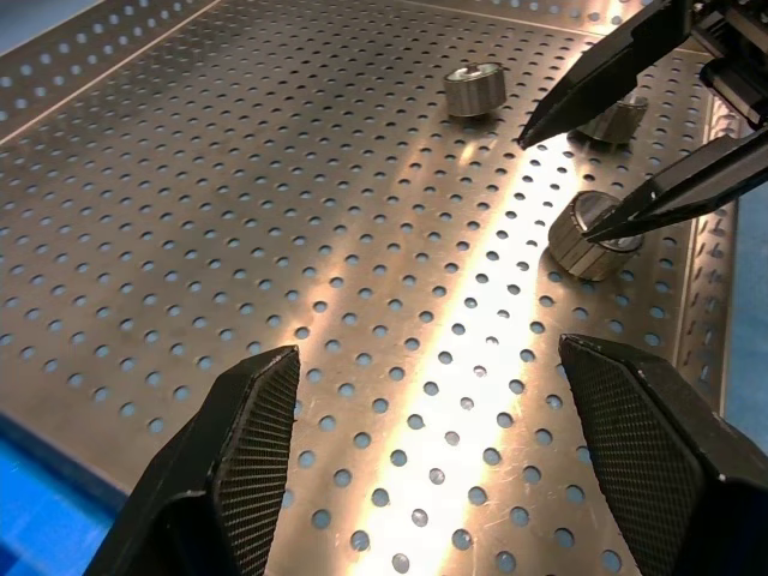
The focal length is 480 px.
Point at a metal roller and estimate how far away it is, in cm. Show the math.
Pixel: (475, 90)
Edges: (446, 93), (504, 86)
Size in the image = sqrt((504 - 446)^2 + (93 - 86)^2) = 58 px
True size: about 3.3 cm
Distance from the camera = focal length * true size / size in the image = 480 * 3.3 / 58 = 27.3 cm
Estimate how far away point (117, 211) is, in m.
0.26
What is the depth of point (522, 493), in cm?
16.2
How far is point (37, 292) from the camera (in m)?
0.23
